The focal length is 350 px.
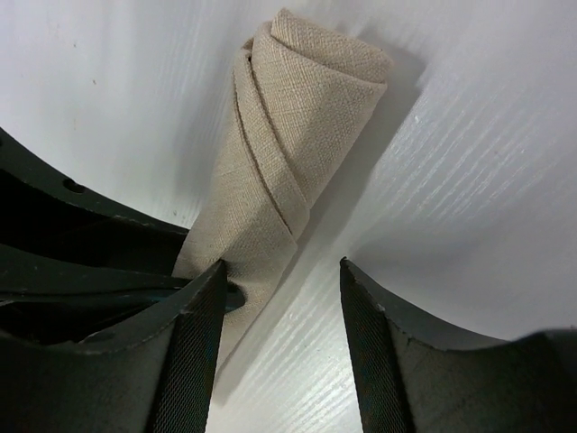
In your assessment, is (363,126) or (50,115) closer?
(363,126)

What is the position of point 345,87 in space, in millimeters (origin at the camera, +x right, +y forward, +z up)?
(18, 108, 40)

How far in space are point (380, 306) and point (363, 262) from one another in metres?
0.052

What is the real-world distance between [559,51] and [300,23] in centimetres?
7.2

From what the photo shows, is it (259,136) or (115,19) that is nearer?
(259,136)

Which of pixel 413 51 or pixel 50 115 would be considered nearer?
pixel 413 51

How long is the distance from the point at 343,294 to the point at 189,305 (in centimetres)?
7.2

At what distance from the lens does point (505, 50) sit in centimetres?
10.2

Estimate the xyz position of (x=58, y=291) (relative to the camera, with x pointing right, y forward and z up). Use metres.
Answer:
(-0.077, 0.118, -0.025)

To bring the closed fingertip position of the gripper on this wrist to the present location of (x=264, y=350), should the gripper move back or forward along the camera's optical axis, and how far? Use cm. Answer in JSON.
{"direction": "forward", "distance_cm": 5.4}

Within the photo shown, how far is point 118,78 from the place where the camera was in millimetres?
214

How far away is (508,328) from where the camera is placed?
0.403ft

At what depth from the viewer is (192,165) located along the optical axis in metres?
0.196

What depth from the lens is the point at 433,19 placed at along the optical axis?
0.363ft

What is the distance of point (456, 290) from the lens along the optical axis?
0.426 ft

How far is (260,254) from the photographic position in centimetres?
14.6

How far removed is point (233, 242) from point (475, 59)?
104 mm

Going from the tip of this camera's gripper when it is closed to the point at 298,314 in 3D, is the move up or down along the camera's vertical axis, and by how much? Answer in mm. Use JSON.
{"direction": "down", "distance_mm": 29}

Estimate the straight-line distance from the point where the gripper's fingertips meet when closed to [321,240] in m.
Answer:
0.023

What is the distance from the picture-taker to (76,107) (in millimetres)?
251

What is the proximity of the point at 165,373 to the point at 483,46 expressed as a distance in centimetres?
12.5

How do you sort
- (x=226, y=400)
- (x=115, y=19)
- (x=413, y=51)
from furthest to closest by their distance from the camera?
(x=226, y=400)
(x=115, y=19)
(x=413, y=51)

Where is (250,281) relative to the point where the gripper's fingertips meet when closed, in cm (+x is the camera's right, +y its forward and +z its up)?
(-1.4, 0.9, -0.8)

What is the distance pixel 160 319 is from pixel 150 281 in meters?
0.059

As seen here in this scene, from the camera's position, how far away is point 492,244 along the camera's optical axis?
119mm

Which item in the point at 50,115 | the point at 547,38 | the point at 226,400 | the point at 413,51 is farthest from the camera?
the point at 50,115

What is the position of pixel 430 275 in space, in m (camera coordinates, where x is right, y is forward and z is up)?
(0.055, 0.134, -0.022)
